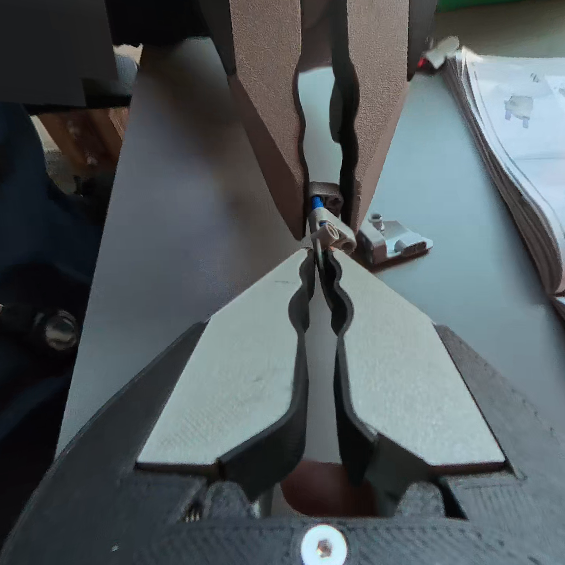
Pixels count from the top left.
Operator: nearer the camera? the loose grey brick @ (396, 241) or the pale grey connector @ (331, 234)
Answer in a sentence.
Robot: Of the two, the loose grey brick @ (396, 241) and the pale grey connector @ (331, 234), the one nearest the camera is the pale grey connector.
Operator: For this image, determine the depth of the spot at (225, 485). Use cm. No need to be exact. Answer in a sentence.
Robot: The z-distance from the camera to the spot at (225, 485) is 6 cm.
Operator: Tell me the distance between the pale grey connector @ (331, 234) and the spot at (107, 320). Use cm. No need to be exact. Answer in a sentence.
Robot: Measured in 3D, the distance from the pale grey connector @ (331, 234) to the spot at (107, 320) is 11 cm.
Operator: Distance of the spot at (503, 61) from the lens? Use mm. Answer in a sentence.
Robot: The spot at (503, 61) lies at roughly 268 mm from the camera.
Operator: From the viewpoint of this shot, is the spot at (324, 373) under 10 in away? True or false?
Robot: true
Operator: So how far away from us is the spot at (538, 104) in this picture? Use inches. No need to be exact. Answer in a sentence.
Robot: Relative to the camera, the spot at (538, 104) sits at a depth of 10 in.
